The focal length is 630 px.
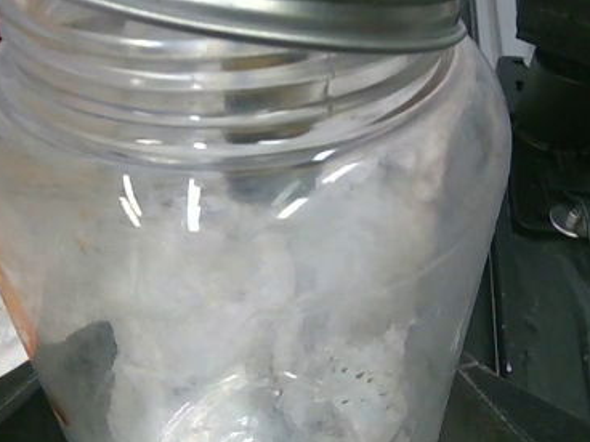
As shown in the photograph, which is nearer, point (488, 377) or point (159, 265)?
point (159, 265)

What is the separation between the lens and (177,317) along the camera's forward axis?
60 millimetres

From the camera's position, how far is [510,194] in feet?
1.332

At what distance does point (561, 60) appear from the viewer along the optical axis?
1.265ft

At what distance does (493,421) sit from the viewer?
0.289ft

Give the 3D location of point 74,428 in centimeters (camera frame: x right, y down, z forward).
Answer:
(-3.2, 3.0, 8.8)

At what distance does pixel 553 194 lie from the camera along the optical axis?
1.315ft

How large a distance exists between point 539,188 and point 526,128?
0.048m

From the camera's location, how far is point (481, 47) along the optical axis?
0.553m

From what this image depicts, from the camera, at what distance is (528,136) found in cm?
43.0

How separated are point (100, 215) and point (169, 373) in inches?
0.76

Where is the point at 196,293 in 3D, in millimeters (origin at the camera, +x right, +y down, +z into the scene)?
(-9, 7, 59)

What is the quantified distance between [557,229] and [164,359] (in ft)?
1.184

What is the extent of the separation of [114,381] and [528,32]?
1.216 ft

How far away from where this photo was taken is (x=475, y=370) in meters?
0.110

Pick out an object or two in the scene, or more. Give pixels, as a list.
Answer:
- wide clear jar (238, 269)
